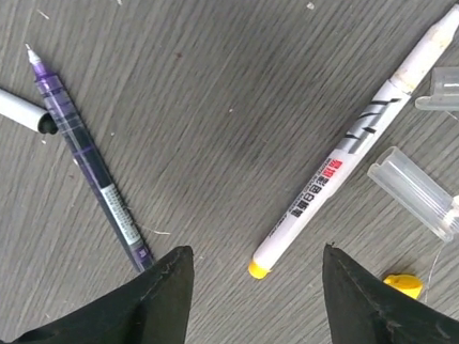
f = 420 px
What is the remaining forward travel for the fingers to reach the white pen @ column 396, row 92?
A) 7.9 centimetres
B) 1.8 centimetres
C) 3.8 centimetres
D) 16.6 centimetres
=> C
What is the remaining forward travel for the fingers to reach the yellow cap @ column 258, row 271?
=> 1.4 centimetres
Is the white pen @ column 396, row 92 on the gripper's line, within 3.9 centimetres?
A) No
B) Yes
=> A
